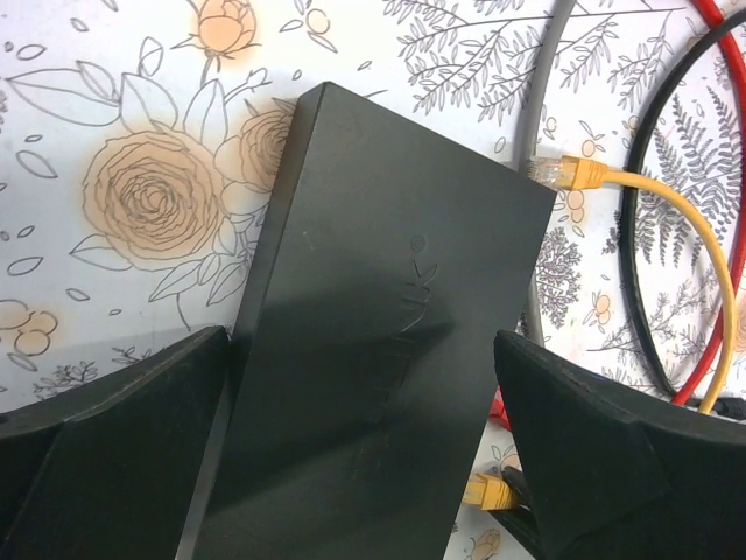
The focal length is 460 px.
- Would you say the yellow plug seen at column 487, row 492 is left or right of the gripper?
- That's right.
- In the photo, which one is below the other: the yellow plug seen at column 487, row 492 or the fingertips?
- The yellow plug seen at column 487, row 492 appears below the fingertips in the photo.
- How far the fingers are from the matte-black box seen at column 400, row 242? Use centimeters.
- 3.4 cm, roughly.
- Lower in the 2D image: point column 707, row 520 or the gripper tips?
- Point column 707, row 520 is lower in the 2D image.
